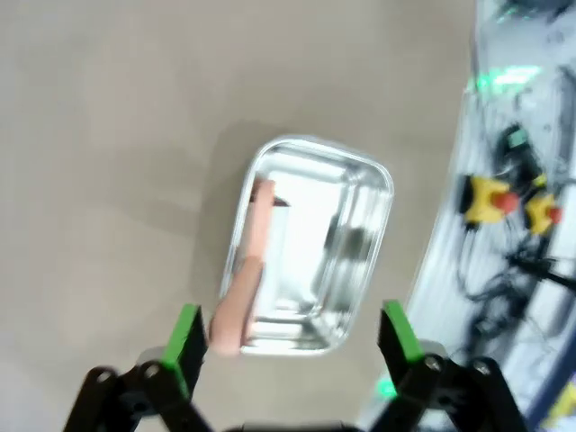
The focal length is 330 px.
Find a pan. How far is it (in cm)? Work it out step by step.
Position in the image: (356, 260)
Endpoints: (230, 232), (373, 270)
Size in the image = sqrt((373 - 230)^2 + (270 - 232)^2) = 148 px
Physical size: about 12.9 cm
Depth = focal length * physical size / size in the image = 330 * 12.9 / 148 = 28.8 cm
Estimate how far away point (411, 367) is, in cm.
9.2
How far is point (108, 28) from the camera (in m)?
0.225
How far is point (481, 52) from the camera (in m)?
0.482
